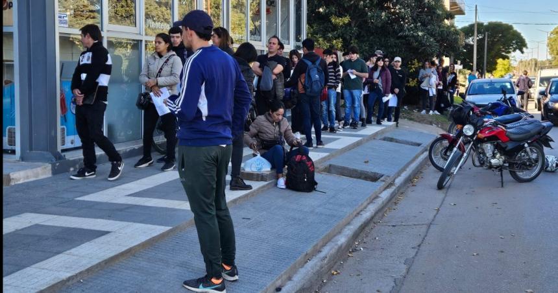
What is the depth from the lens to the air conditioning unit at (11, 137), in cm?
882.0
